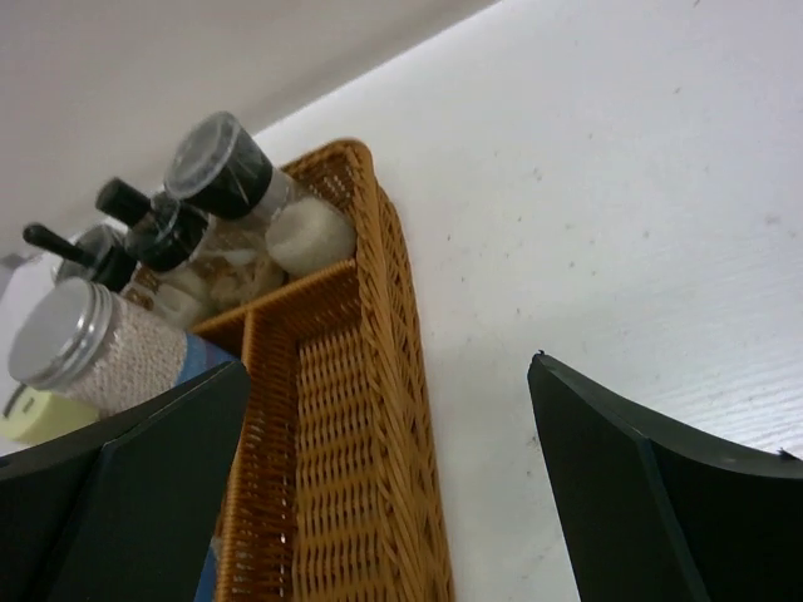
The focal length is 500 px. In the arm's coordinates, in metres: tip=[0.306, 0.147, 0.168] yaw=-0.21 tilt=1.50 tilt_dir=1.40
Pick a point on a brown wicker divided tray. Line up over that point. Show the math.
Brown wicker divided tray: at (333, 514)
Going straight down, the gripper lands at: (533, 484)
Offset right in the image ≈ -0.117 m
Offset up in the image ≈ -0.003 m
Image right, in the arm's axes = (cos(yaw), sin(yaw)) = (cos(-0.21), sin(-0.21)) = (0.978, -0.208)
Image up, in the arm's axes = (-sin(yaw), cos(yaw)) = (0.208, 0.978)
Move = offset right · image right + offset up · image up = -0.117 · (0.978, -0.208) + (-0.003) · (0.208, 0.978) = (-0.115, 0.021) m
Target = tip + move = (0.306, 0.147) + (-0.115, 0.021) = (0.191, 0.168) m
Length of the move = √((-0.115)² + 0.021²) = 0.117 m
Already lined up (within 0.02 m)? 0.117 ≥ 0.02, so no
